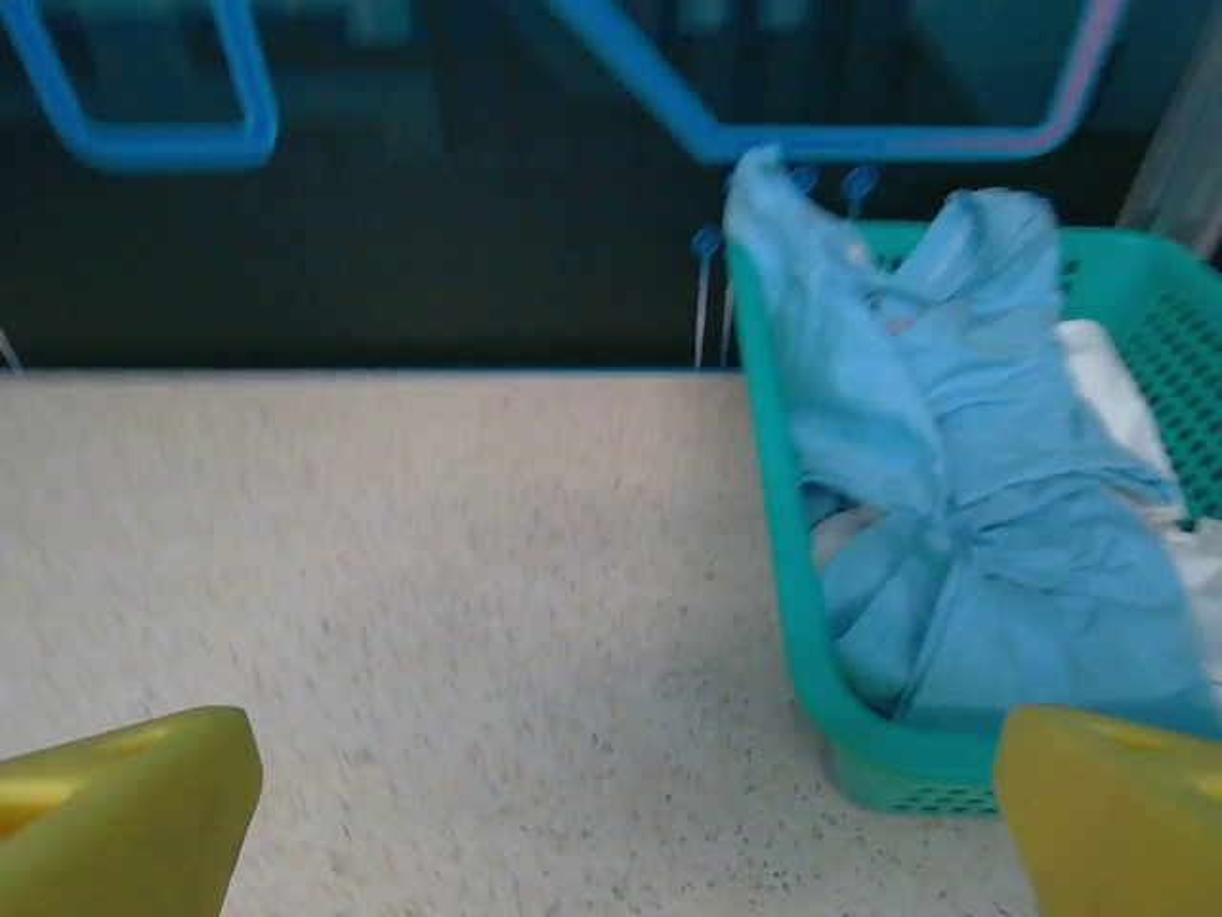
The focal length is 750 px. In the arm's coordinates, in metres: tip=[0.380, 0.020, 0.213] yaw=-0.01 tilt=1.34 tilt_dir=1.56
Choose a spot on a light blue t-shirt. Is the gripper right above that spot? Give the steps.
Light blue t-shirt: pixel (955, 497)
Going straight down, the gripper lands: below the picture
Error right in the picture ≈ 0.155 m
Error up in the picture ≈ 0.208 m
Picture right, in the arm's axes = (cos(yaw), sin(yaw)) = (cos(-0.01), sin(-0.01)) = (1.000, -0.010)
Picture up, in the arm's axes = (-sin(yaw), cos(yaw)) = (0.010, 1.000)
Move = error right · picture right + error up · picture up = 0.155 · (1.000, -0.010) + 0.208 · (0.010, 1.000) = (0.157, 0.206) m
Goal = tip + move = (0.380, 0.020) + (0.157, 0.206) = (0.537, 0.226) m
Distance to move = √(0.157² + 0.206²) = 0.259 m
Lined up (within 0.02 m)? 0.259 ≥ 0.02, so no
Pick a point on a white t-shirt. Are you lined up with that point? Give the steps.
White t-shirt: pixel (1102, 375)
Going straight down, the gripper lands: below the picture
Error right in the picture ≈ 0.275 m
Error up in the picture ≈ 0.309 m
Picture right, in the arm's axes = (cos(yaw), sin(yaw)) = (cos(-0.01), sin(-0.01)) = (1.000, -0.010)
Picture up, in the arm's axes = (-sin(yaw), cos(yaw)) = (0.010, 1.000)
Move = error right · picture right + error up · picture up = 0.275 · (1.000, -0.010) + 0.309 · (0.010, 1.000) = (0.278, 0.306) m
Goal = tip + move = (0.380, 0.020) + (0.278, 0.306) = (0.658, 0.326) m
Distance to move = √(0.278² + 0.306²) = 0.413 m
Lined up (within 0.02 m)? 0.413 ≥ 0.02, so no
